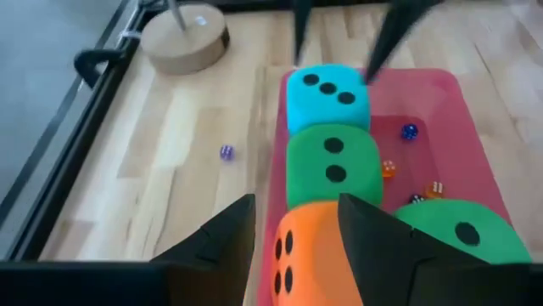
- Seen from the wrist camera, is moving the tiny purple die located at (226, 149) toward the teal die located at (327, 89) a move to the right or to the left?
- right
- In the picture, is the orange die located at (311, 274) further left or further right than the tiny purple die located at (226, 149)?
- right
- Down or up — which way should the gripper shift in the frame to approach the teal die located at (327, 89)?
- up
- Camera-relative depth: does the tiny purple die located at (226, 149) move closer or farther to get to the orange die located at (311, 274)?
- closer
